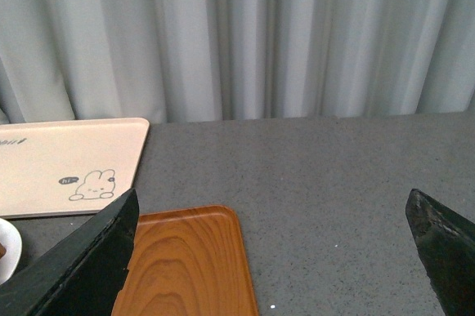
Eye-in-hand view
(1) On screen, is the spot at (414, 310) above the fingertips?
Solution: no
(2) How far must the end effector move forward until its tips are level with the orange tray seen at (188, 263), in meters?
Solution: 0.186
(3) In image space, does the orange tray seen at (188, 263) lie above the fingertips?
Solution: no
